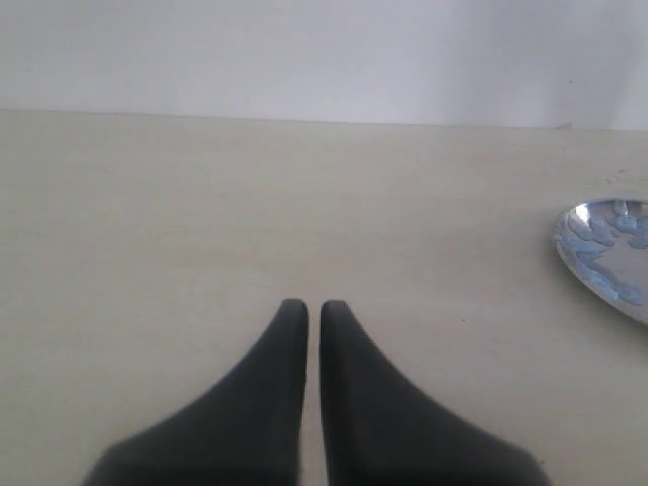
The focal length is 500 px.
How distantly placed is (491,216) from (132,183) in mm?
331

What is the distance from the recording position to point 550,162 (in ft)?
1.750

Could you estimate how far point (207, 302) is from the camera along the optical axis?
13.33 inches

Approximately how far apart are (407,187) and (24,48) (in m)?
0.473

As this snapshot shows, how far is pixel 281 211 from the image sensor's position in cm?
44.0

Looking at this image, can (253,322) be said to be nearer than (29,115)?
Yes

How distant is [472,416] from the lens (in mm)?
266

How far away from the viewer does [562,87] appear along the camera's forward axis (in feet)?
2.008

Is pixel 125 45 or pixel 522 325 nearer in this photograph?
pixel 522 325

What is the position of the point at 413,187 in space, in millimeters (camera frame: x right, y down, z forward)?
(87, -31, 475)

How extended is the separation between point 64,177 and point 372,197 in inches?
11.65

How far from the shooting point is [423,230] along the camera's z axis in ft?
1.359

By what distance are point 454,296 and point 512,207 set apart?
0.475ft

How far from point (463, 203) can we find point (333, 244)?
13.6cm

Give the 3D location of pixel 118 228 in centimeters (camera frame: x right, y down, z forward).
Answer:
(-16.7, 0.6, 41.2)

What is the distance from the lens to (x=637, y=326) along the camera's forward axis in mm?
324

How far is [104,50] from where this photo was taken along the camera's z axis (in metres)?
0.588

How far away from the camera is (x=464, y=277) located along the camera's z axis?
0.363 metres

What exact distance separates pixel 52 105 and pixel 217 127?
213mm

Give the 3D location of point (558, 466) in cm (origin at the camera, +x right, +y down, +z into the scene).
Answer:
(11.4, 11.9, 24.4)

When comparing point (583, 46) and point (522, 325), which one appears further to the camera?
point (583, 46)
